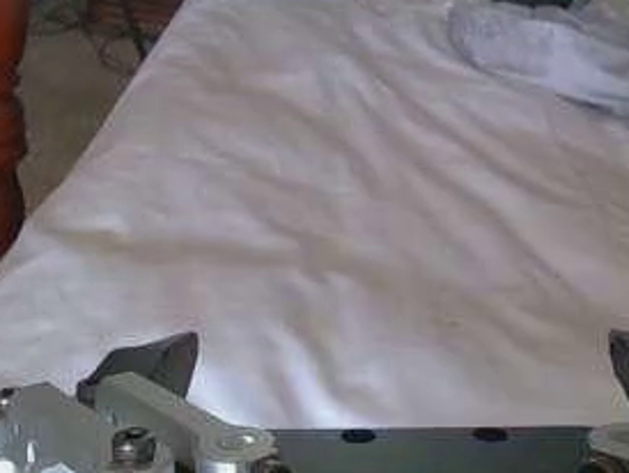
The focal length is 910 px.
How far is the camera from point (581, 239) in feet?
2.332

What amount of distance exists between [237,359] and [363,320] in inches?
3.57

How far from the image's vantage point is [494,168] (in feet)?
2.679

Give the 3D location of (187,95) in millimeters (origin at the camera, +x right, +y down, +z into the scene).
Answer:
(-118, -132, 842)

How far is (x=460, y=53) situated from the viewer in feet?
3.639

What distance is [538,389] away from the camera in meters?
0.517

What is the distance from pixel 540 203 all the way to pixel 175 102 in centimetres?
33.5

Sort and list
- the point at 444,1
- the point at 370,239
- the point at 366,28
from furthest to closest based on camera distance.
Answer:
the point at 444,1, the point at 366,28, the point at 370,239

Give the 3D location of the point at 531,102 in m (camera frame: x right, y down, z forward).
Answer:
(0.243, -0.150, 0.993)

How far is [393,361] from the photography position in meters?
0.519

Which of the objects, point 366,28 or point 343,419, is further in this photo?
point 366,28

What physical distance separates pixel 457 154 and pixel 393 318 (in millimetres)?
308

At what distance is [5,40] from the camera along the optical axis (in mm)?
1039

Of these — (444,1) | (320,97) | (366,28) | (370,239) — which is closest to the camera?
(370,239)

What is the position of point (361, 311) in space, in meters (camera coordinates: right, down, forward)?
(0.029, 0.045, 0.560)

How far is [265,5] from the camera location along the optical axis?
44.85 inches

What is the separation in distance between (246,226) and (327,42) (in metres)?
0.466

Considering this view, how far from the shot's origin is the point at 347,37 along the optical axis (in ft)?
3.572

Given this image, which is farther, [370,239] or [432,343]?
[370,239]

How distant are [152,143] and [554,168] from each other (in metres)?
0.371

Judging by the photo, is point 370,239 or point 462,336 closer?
point 462,336

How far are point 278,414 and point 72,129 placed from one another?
1.847 m

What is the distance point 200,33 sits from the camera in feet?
3.338
